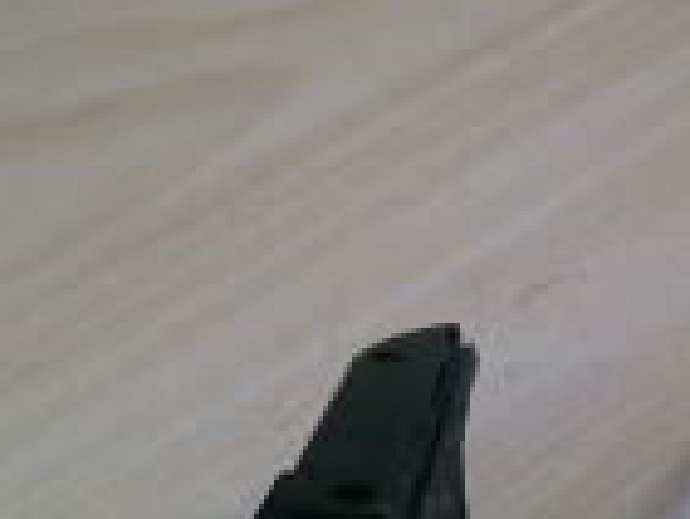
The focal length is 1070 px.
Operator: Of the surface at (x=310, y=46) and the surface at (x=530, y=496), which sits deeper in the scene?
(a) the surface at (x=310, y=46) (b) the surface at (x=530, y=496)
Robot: (a)
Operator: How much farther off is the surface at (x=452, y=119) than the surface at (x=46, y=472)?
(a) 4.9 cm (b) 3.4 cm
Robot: (b)
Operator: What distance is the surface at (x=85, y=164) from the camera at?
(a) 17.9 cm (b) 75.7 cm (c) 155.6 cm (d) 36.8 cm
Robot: (a)
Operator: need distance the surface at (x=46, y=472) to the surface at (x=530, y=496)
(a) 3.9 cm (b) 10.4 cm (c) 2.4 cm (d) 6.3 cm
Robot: (d)
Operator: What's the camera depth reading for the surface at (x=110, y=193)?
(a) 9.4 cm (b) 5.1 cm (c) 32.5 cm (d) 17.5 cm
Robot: (d)
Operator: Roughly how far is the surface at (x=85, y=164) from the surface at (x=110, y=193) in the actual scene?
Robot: 0.7 cm.
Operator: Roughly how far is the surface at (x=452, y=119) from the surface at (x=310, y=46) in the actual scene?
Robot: 2.9 cm.
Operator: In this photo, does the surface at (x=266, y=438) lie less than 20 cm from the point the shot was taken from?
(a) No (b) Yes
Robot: (b)
